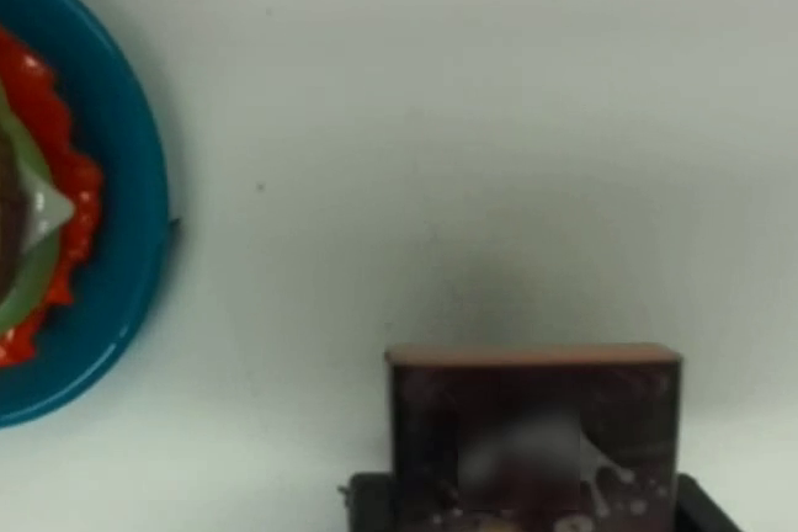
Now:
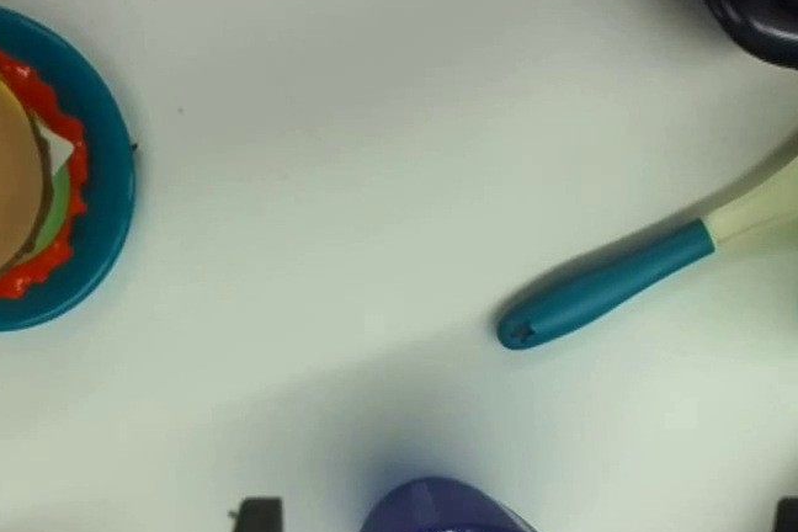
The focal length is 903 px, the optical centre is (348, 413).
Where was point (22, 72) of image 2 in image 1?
[33, 66]
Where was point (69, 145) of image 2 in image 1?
[67, 204]
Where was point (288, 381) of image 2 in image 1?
out of view
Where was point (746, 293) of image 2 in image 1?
out of view
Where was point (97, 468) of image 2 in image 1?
out of view
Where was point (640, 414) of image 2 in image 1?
out of view
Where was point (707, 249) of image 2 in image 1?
out of view
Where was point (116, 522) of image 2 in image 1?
out of view
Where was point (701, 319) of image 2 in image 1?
out of view
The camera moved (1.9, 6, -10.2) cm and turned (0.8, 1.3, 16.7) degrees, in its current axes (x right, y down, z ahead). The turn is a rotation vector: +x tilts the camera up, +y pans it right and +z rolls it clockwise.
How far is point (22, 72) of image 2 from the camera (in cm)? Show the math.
Match in image 1: (33, 66)
Lens distortion: small
With the camera's turn undone = (33, 66) rotated by (-0.8, -1.3, -16.7) degrees = (-74, 185)
Disparity in y = 185 - 72 = 113 px
Pixels from centre = 185 - 413 = -228 px
Depth = (focal length * move down - pixels from centre * move ahead) / disparity = (903 * 6 - (-228) * (-10.2)) / 113 = (5418 - 2325.6) / 113 = 3092.4 / 113 = 27.4 cm
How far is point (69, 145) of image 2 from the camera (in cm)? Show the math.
Match in image 1: (67, 204)
Lens distortion: small
With the camera's turn undone = (67, 204) rotated by (-0.8, -1.3, -16.7) degrees = (-1, 308)
Disparity in y = 308 - 145 = 163 px
Pixels from centre = 308 - 413 = -105 px
Depth = (focal length * move down - pixels from centre * move ahead) / disparity = (903 * 6 - (-105) * (-10.2)) / 163 = (5418 - 1071) / 163 = 4347 / 163 = 26.7 cm
